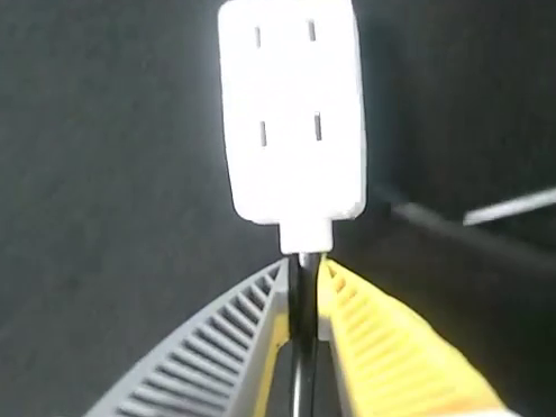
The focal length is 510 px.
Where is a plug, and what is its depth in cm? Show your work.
Pixel: (290, 73)
Edges: (223, 126), (363, 116)
Apparent span = √((363 − 223)² + (126 − 116)²) = 140 px
True span ≈ 2.9 cm
Depth = focal length × true span / apparent span = 510 × 2.9 / 140 = 10.6 cm
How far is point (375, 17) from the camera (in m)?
0.127
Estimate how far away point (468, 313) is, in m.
0.132
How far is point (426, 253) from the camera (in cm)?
13.1
